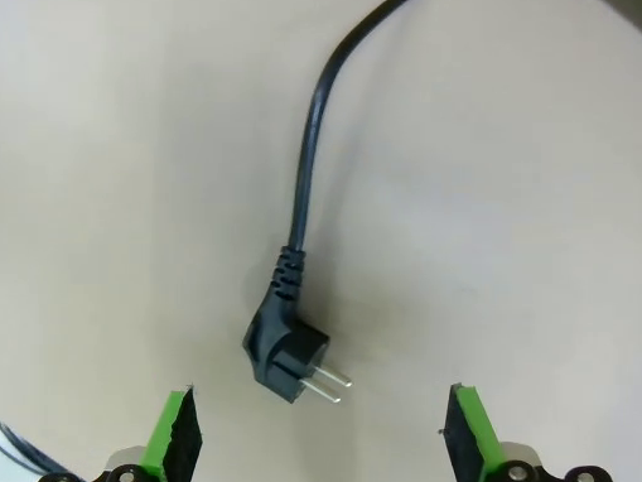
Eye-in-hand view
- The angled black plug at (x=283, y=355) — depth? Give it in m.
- about 0.195 metres
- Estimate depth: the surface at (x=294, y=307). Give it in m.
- about 0.205 metres
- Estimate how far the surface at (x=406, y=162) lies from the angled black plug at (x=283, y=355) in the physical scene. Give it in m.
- about 0.105 metres
